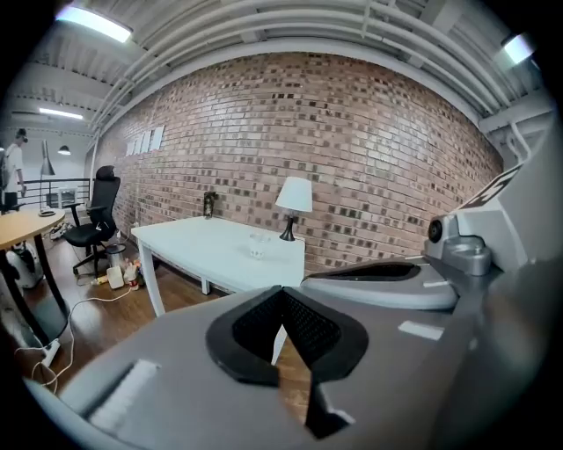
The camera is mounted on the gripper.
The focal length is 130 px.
Relative to the point at (362,134), the point at (205,191) is further back by 275 mm.
Relative to the cup @ (258,250), the point at (373,242) is further back by 378 mm.
From the lens, the point at (291,175) is about 875 mm away.
Seen from the camera, the point at (307,236) lies at a depth of 917 mm.
